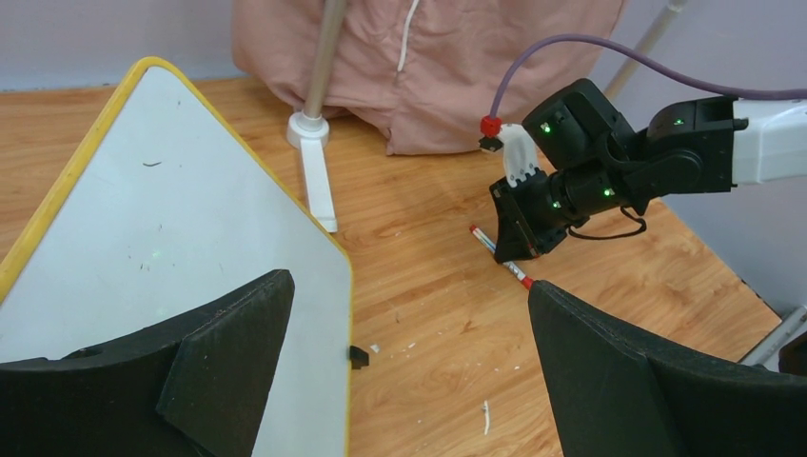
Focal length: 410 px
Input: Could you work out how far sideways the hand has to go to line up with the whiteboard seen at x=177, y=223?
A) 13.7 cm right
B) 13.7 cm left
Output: B
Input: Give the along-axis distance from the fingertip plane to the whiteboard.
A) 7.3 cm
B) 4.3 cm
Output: A
